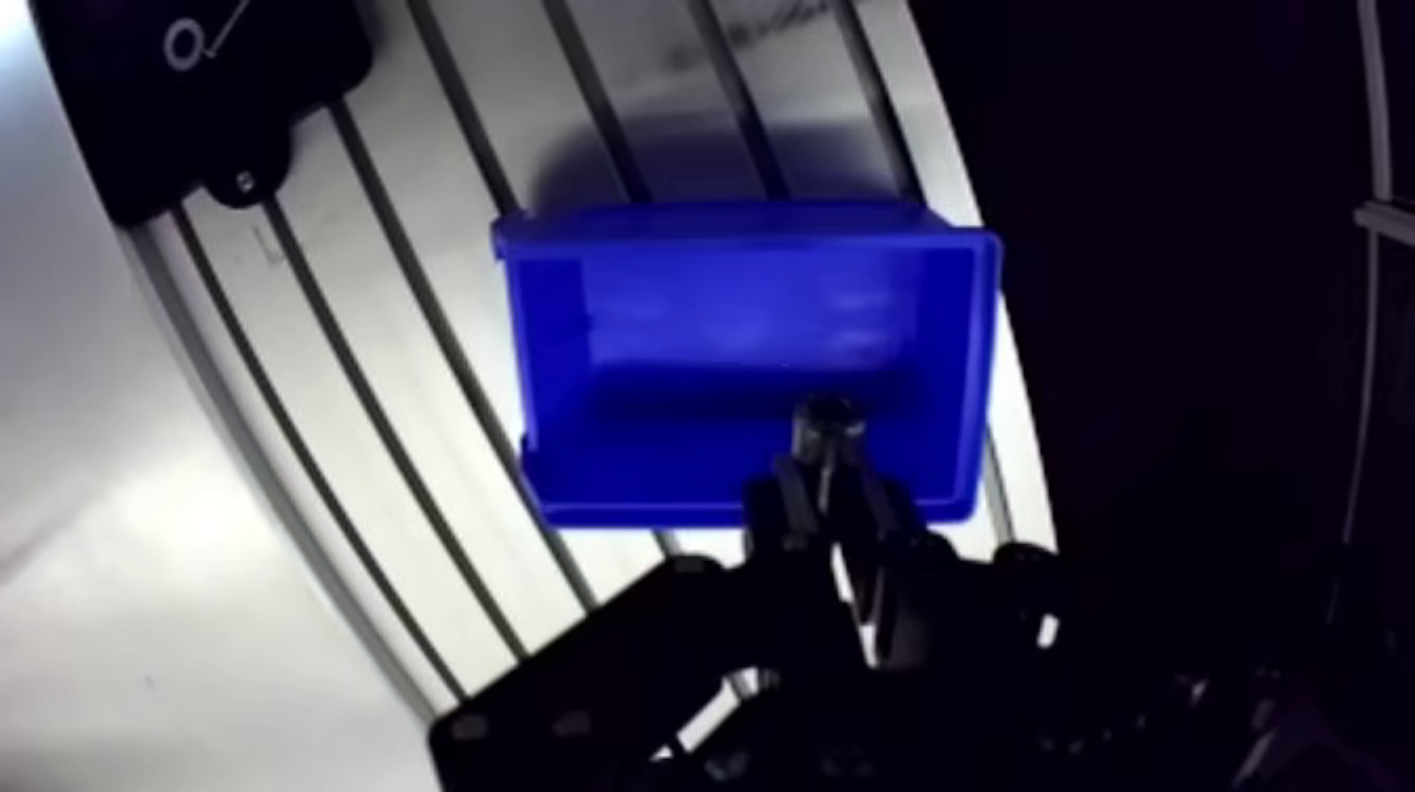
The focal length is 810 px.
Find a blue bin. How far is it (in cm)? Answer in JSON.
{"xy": [704, 312], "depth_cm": 32.3}
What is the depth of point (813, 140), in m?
0.294
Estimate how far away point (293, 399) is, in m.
0.352
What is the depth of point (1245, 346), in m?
1.196
